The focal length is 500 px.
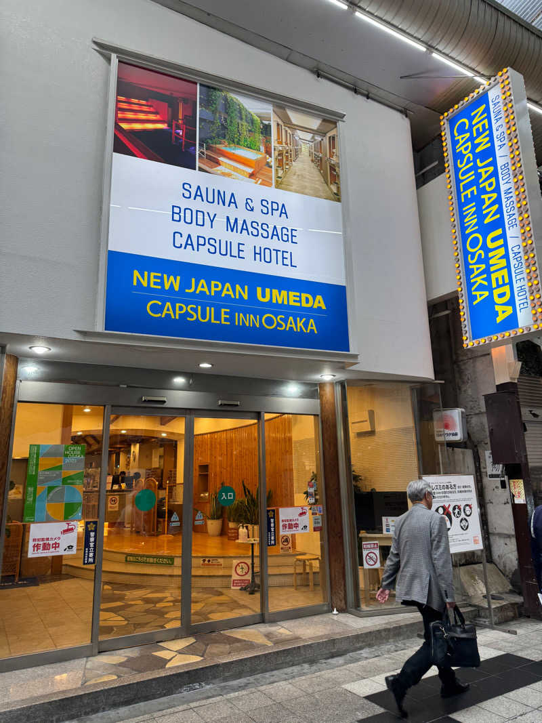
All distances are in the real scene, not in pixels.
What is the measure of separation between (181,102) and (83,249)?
2.00 meters

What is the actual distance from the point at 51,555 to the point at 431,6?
22.3 ft

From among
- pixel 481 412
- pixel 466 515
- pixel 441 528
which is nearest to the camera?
pixel 441 528

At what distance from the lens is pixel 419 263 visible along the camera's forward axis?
672 centimetres

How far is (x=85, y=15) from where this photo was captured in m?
5.00

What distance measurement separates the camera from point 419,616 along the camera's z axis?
580 cm

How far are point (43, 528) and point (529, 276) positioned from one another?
545 cm

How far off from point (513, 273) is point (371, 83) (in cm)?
334

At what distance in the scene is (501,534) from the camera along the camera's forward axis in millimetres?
7195

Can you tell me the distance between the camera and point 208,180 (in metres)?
5.28

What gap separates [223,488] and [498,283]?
386 centimetres

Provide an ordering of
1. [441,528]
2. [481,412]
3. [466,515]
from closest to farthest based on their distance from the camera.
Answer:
[441,528] < [466,515] < [481,412]

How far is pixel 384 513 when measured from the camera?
6.28 m

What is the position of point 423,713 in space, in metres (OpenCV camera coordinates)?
(1.13, 2.61, 3.71)

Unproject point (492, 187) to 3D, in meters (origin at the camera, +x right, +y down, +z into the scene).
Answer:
(2.54, -2.00, 5.74)

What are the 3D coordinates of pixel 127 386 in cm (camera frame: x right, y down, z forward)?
(-156, 27, 545)

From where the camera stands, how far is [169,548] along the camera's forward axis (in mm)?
5410

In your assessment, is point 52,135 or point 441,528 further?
point 52,135

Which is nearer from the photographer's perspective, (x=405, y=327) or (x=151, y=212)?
(x=151, y=212)

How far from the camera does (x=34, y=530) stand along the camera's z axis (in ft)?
15.5

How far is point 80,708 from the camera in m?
3.88

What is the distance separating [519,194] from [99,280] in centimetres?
444

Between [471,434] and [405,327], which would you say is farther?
[471,434]
